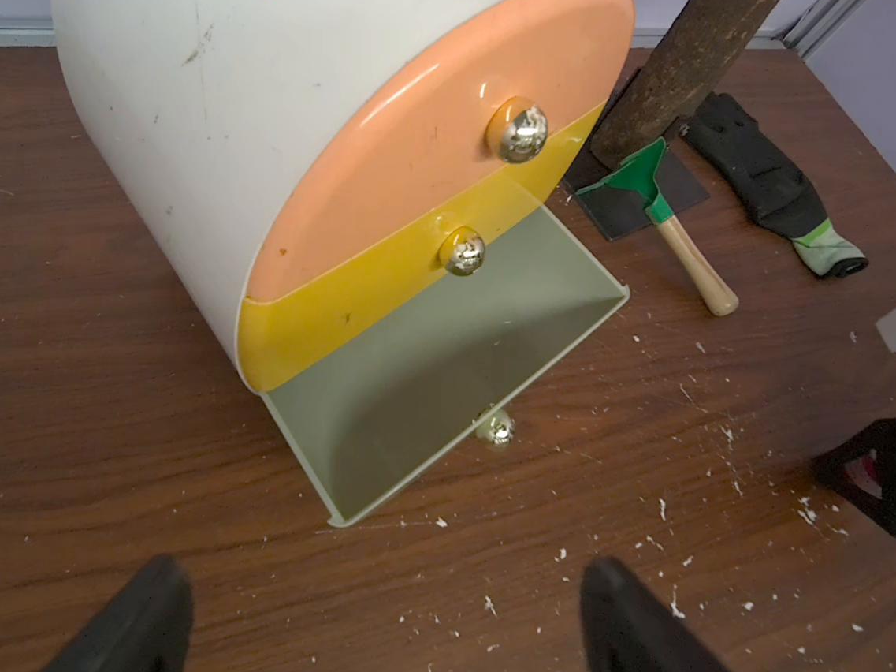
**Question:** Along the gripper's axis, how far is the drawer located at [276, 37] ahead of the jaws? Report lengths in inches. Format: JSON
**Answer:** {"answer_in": 4.7}

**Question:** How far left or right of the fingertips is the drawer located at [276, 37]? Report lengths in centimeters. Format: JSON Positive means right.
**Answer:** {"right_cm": -3.2}

